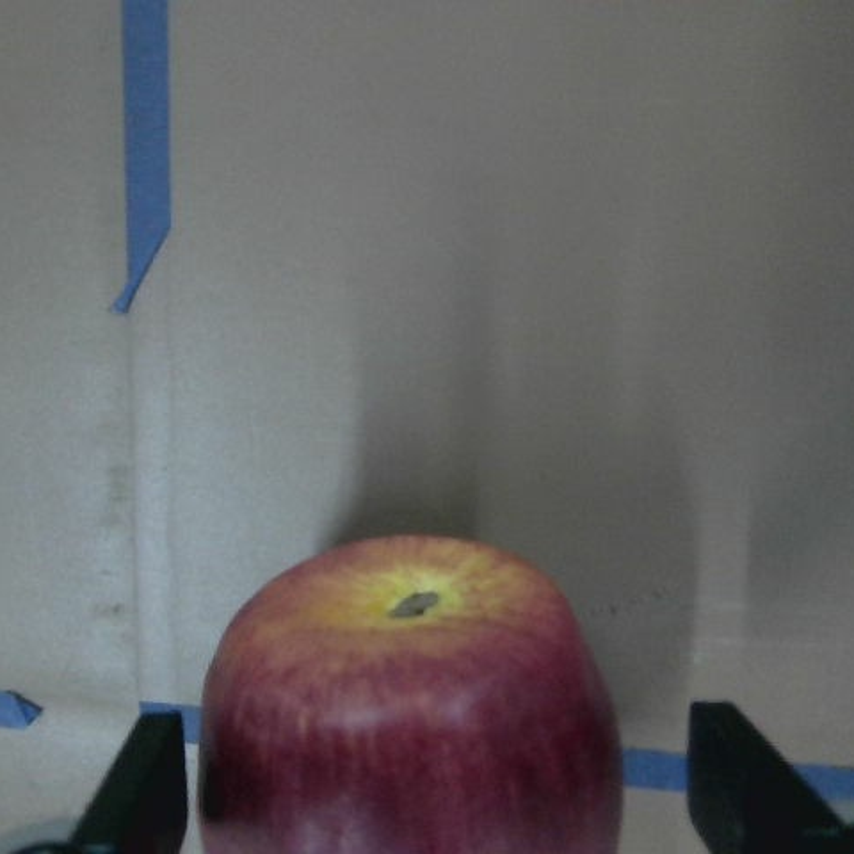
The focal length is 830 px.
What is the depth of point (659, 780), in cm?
18.6
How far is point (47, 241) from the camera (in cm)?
18.1
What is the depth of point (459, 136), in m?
0.165
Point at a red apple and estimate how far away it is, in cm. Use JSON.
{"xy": [408, 701], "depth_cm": 12.6}
